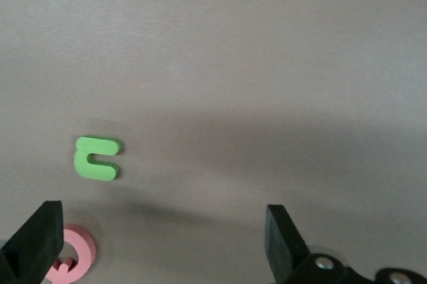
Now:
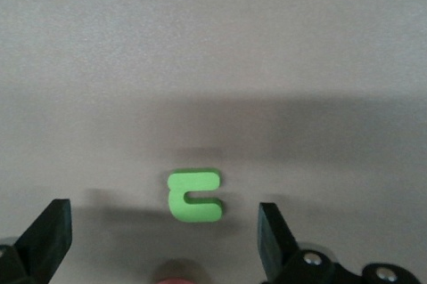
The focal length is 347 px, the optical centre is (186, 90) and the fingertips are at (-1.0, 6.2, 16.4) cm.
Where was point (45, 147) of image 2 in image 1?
out of view
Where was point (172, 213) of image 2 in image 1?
[75, 168]
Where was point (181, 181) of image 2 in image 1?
[87, 144]
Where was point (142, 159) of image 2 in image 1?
[59, 122]
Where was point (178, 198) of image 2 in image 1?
[82, 158]
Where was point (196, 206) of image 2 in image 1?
[95, 166]
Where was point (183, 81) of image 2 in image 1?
[104, 63]
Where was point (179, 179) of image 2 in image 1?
[85, 142]
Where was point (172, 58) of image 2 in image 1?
[99, 43]
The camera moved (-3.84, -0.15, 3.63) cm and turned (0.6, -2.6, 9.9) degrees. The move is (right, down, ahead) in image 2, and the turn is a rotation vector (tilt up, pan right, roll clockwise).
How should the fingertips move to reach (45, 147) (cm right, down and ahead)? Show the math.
In image 1: out of view, so can't triangulate
Depth ≈ 17.1 cm
Right of the camera = (x − centre x) × depth / focal length = (45 − 186) × 17.1 / 347 = -6.9 cm
Down from the camera = (y − centre y) × depth / focal length = (147 − 90) × 17.1 / 347 = 2.8 cm
From the fingertips = (right, down, depth) − fingertips = (-6.9, 2.8, 17.1) − (-1.0, 6.2, 16.4) = (-5.9, -3.4, 0.7) cm
If I closed now, would that point be between the fingertips? no
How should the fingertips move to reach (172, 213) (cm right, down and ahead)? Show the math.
In image 1: (75, 168)
Lens distortion: small
Without the rotation = (75, 168) rotated by (-0.6, 2.6, -9.9) degrees = (107, 187)
Shift in x = 107 − 172 = -65 px
Pixels from centre = 107 − 186 = -79 px
Depth = (focal length × move right − pixels from centre × move ahead) / shift = (347 × (-3.84) − (-79) × 3.63) / (-65) = (-1332.48 − (-286.77)) / (-65) = -1045.71 / (-65) = 16.1 cm
Right of the camera = (x − centre x) × depth / focal length = (172 − 186) × 16.1 / 347 = -0.6 cm
Down from the camera = (y − centre y) × depth / focal length = (213 − 90) × 16.1 / 347 = 5.7 cm
From the fingertips = (right, down, depth) − fingertips = (-0.6, 5.7, 16.1) − (-1.0, 6.2, 16.4) = (0.4, -0.5, -0.3) cm
If I closed now, would that point be between the fingertips? yes
